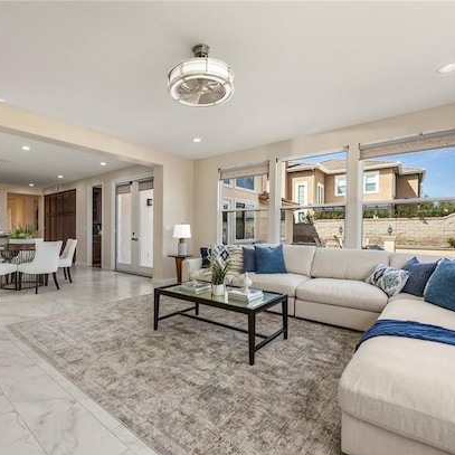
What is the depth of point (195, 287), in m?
3.145
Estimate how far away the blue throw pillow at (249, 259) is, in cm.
423.4
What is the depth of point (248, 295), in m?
2.700
